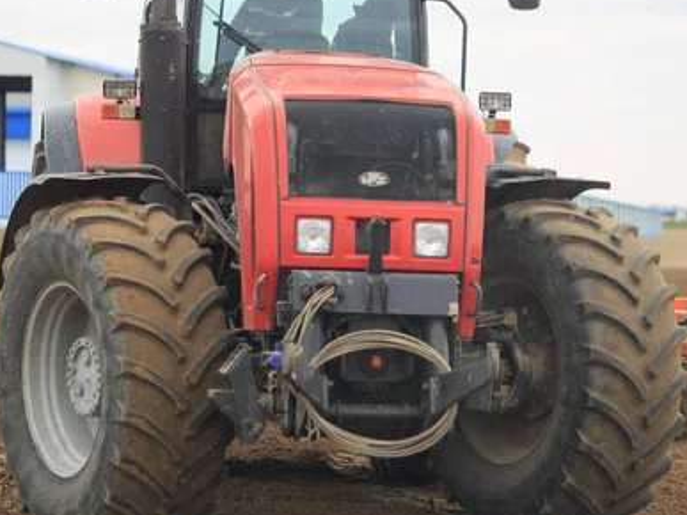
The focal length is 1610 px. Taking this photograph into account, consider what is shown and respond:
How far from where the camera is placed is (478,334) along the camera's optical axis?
7846 mm

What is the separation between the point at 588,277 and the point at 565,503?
41.5 inches

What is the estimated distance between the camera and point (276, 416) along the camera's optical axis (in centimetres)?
723

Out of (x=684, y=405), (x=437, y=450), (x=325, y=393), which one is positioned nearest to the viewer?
(x=325, y=393)

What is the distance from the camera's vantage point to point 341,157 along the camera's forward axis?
732 cm

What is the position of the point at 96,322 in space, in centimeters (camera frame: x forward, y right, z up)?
(728, -111, -29)

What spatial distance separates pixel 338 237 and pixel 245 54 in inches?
78.1

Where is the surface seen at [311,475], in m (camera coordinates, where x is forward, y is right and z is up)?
(9.94, -0.20, -1.34)

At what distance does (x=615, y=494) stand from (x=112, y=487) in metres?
2.27

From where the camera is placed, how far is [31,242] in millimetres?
7923

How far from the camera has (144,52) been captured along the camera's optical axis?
8629 millimetres

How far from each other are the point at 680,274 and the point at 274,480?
91.4ft

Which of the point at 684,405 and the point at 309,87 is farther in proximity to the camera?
the point at 684,405

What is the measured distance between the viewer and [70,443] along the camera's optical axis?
8.14 meters

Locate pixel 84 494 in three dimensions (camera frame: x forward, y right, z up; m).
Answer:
(7.43, -1.18, -1.08)

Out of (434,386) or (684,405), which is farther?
(684,405)

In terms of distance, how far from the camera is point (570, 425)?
734cm

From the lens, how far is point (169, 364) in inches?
278

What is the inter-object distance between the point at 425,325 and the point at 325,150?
0.92 meters

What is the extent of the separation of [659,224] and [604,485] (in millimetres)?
49105

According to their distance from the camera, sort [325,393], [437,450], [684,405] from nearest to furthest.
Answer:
[325,393] < [437,450] < [684,405]

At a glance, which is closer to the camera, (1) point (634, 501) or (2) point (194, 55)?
(1) point (634, 501)

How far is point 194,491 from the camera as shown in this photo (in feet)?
23.7
